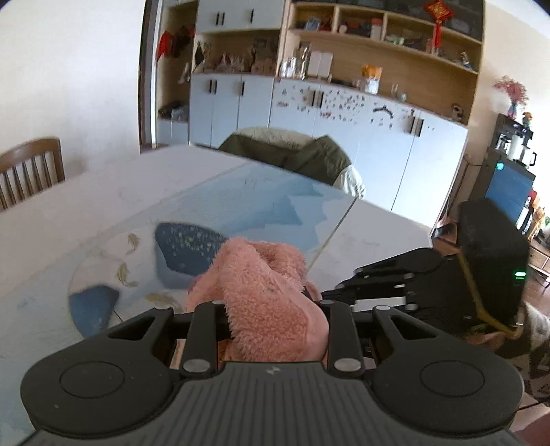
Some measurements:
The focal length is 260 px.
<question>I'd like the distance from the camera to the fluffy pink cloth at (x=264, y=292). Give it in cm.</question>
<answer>9.8</answer>
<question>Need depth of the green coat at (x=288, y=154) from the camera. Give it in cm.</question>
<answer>80.4</answer>
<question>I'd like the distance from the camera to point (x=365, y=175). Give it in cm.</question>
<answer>192.8</answer>
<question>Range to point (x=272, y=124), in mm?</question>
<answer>2103</answer>
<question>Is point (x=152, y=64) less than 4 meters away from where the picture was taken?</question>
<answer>yes</answer>
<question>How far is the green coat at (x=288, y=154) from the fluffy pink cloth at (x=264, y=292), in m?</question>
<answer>0.756</answer>
